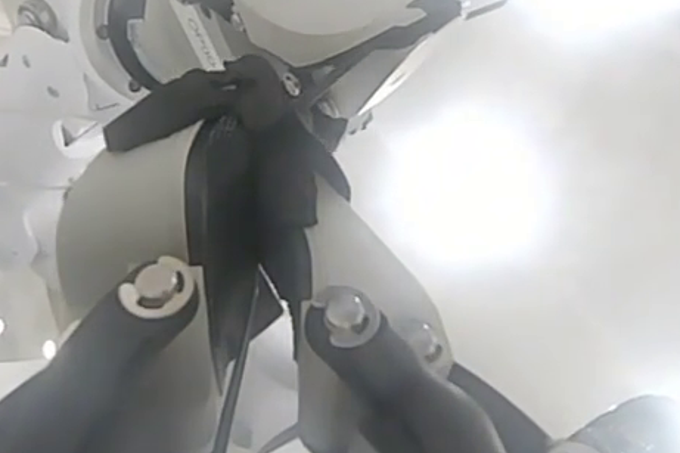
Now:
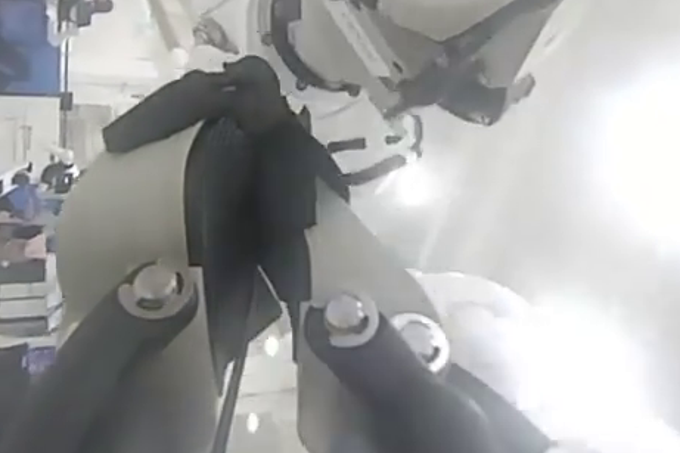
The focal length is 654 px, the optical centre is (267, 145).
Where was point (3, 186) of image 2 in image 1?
out of view
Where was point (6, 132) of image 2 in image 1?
out of view
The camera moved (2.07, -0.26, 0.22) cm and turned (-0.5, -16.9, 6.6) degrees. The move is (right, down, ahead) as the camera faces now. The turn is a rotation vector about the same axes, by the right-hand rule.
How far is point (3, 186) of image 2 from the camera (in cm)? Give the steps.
Match in image 1: out of view, so can't triangulate
Depth ≈ 552.0 cm
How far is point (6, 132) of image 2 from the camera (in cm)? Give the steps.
Match in image 1: out of view, so can't triangulate
Depth ≈ 563.3 cm
